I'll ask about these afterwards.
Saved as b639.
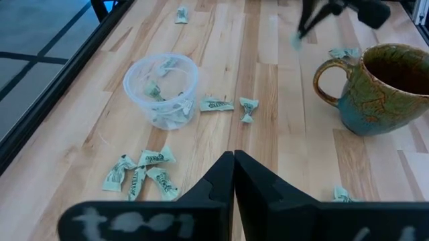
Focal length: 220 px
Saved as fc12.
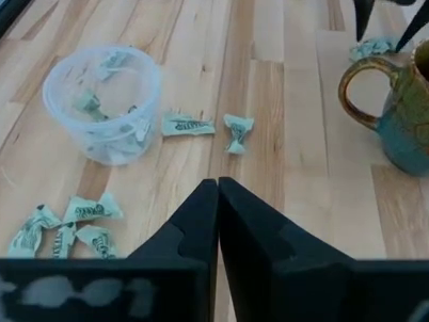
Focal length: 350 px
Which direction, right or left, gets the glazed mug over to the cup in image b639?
Left.
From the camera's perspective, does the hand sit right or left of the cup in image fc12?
Right.
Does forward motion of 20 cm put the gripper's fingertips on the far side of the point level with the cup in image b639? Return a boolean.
False
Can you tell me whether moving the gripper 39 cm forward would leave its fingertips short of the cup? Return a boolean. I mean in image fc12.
False
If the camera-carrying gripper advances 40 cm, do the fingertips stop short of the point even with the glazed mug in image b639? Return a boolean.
False
